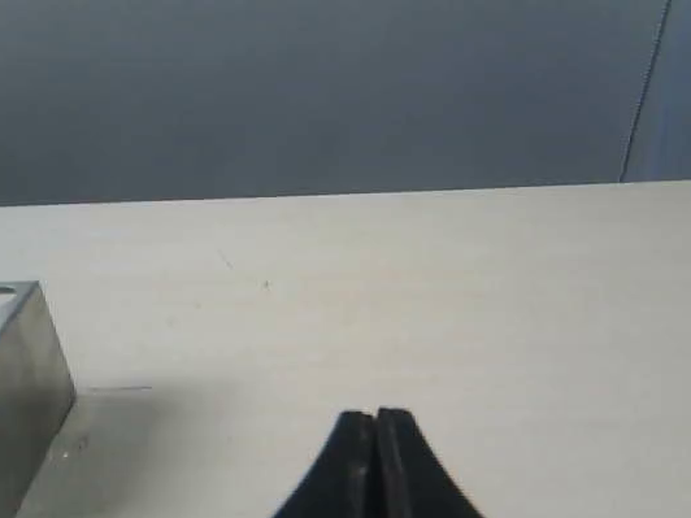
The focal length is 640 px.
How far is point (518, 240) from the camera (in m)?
0.574
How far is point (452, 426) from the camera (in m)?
0.383
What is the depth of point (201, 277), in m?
0.534
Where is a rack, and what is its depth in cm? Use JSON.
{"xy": [11, 404], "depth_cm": 33.5}
